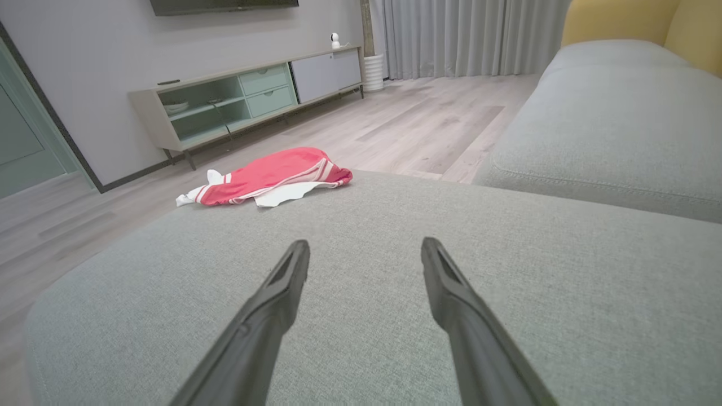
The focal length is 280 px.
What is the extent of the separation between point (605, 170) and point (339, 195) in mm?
424

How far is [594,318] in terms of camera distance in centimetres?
18.7

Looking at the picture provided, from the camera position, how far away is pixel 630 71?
892 mm

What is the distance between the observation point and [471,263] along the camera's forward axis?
0.25 metres

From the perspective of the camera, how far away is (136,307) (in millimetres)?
288

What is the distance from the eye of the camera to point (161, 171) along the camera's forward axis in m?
1.90

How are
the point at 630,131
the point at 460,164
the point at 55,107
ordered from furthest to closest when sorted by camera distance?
1. the point at 55,107
2. the point at 460,164
3. the point at 630,131

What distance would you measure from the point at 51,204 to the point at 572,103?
2.79 m

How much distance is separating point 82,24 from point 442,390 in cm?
238.5

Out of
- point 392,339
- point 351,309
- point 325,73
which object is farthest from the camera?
point 325,73

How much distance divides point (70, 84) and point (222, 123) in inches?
32.32

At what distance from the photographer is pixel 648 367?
156 mm

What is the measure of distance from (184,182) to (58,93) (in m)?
0.81

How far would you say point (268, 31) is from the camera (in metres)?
2.30

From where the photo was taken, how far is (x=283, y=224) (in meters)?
0.36

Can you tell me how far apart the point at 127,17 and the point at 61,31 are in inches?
14.10

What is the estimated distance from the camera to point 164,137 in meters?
1.71

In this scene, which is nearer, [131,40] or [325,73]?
[131,40]

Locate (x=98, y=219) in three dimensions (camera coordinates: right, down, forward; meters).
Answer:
(-1.379, -0.032, 1.409)

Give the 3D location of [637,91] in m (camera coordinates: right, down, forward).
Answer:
(0.710, -0.346, 0.677)

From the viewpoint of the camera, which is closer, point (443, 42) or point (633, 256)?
point (633, 256)

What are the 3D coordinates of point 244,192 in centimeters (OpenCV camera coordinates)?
(-19.6, -5.6, 46.5)

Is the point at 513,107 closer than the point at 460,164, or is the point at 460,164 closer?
the point at 460,164
